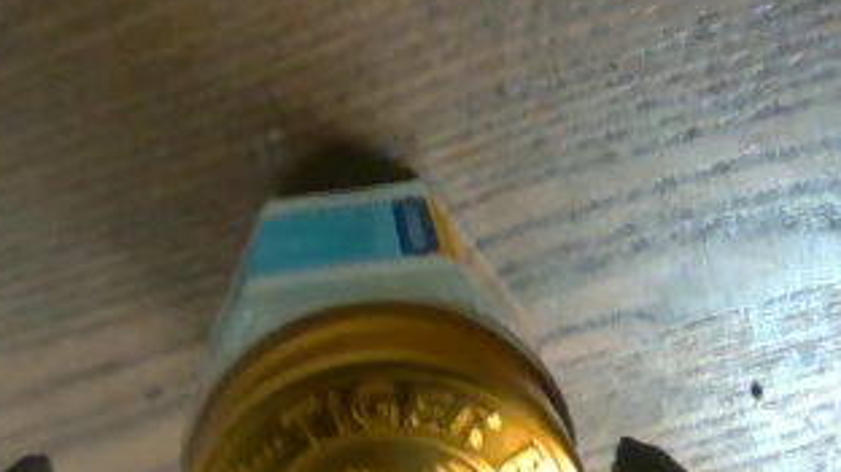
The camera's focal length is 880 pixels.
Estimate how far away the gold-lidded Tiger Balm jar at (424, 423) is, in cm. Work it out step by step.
Physical size ≈ 3.4 cm
Endpoints: (195, 423), (567, 423)
Size in the image = 567 − 195 = 372 px
Distance = focal length × physical size / size in the image = 880 × 3.4 / 372 = 8.0 cm
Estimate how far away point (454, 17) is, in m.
0.12
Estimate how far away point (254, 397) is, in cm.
7.9
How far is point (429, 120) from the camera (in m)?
0.12
